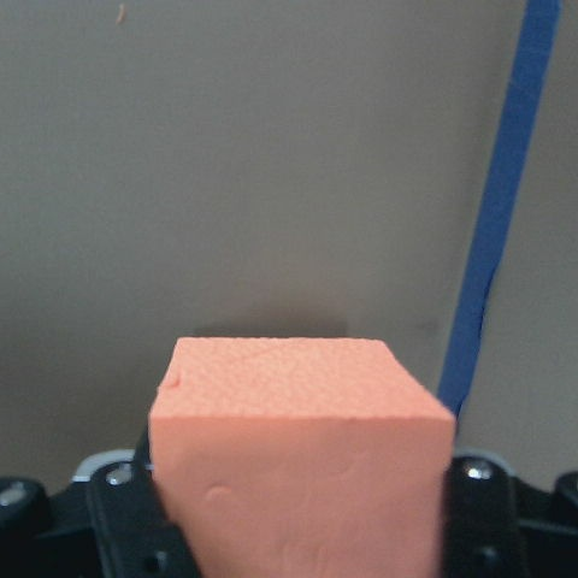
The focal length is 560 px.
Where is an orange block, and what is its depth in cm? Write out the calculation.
Pixel: (301, 450)
Endpoints: (152, 458), (449, 458)
Size in pixels = 449 − 152 = 297 px
True size ≈ 5.5 cm
Depth = focal length × true size / size in pixels = 560 × 5.5 / 297 = 10.4 cm
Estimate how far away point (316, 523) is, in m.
0.105
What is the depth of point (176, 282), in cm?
16.3
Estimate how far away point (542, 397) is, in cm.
16.8
